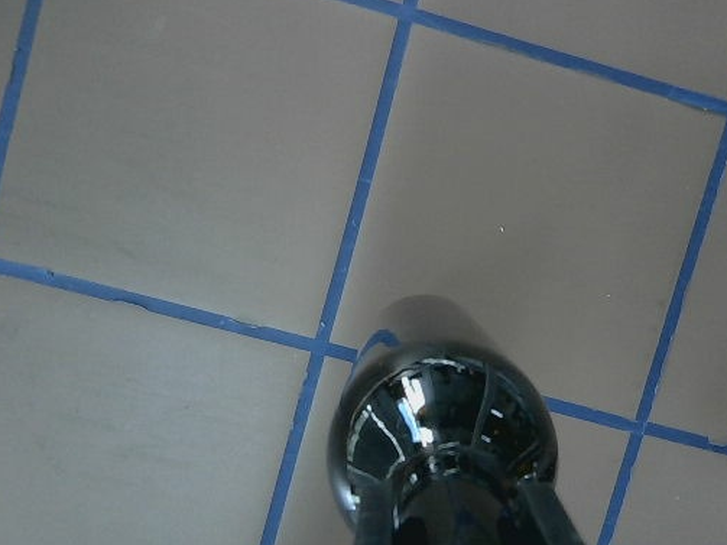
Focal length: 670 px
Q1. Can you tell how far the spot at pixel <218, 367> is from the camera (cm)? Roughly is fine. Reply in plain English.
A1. About 48 cm.

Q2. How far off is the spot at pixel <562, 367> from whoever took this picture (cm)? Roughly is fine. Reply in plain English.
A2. It's roughly 48 cm from the lens.

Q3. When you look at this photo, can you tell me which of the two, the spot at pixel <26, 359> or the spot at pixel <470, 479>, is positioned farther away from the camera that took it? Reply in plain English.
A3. The spot at pixel <26, 359>.

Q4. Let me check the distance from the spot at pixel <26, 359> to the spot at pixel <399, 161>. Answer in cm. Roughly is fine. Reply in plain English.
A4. It comes to 29 cm.

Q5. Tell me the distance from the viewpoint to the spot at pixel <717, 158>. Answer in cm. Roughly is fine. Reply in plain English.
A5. It's about 47 cm away.

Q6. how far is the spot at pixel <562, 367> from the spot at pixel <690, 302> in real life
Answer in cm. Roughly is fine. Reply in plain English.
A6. Around 10 cm.

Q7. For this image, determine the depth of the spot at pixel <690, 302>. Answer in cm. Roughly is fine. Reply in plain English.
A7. Depth: 47 cm.

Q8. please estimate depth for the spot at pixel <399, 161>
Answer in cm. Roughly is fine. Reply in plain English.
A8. The camera is 47 cm from the spot at pixel <399, 161>.

